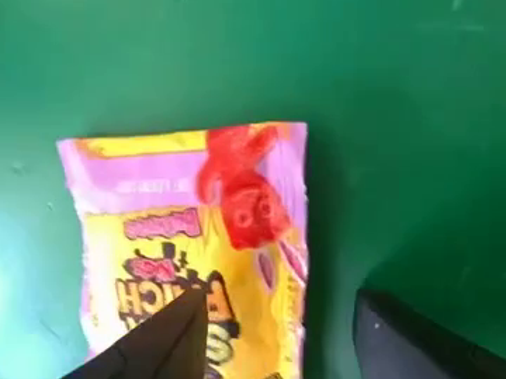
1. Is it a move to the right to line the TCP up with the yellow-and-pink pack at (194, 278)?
Nope.
